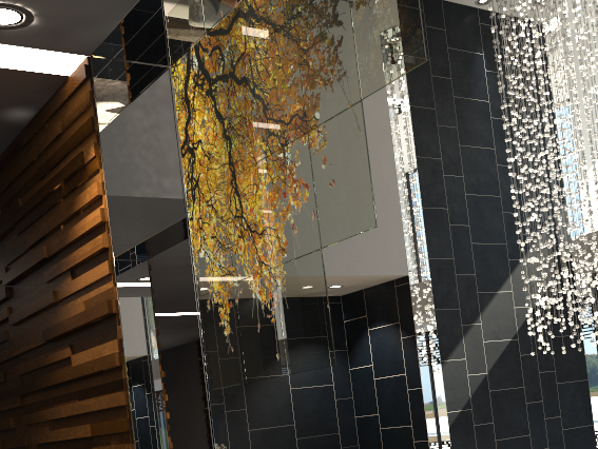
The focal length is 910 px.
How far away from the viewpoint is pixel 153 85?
3.59m

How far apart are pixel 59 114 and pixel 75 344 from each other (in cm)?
89

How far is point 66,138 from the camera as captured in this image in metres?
3.69

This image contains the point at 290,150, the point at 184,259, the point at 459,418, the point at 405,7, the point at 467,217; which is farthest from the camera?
the point at 467,217

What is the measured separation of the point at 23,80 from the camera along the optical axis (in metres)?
3.65

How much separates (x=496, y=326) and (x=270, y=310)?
585cm

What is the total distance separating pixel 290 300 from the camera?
4.66 metres

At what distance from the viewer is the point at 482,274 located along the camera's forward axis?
33.5ft

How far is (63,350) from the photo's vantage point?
375 centimetres

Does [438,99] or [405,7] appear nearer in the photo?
[405,7]

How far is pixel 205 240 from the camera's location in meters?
5.48

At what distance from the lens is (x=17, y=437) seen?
4.38m

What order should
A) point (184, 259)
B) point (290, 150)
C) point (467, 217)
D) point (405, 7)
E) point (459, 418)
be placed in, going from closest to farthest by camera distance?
point (184, 259), point (405, 7), point (290, 150), point (459, 418), point (467, 217)

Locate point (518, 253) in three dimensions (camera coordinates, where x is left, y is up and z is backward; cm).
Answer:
(-256, -33, -1058)

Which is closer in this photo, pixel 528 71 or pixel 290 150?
pixel 290 150

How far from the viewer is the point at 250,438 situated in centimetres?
964

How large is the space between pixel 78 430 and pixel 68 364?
29 centimetres

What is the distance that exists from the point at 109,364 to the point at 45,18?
115 cm

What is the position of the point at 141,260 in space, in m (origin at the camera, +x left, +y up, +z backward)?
(0.57, -0.14, -3.39)

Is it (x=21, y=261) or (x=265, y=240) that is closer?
(x=21, y=261)

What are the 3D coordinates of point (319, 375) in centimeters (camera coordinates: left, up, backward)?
(-22, -171, -1028)

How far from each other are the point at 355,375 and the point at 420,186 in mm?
2282

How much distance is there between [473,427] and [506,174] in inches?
120
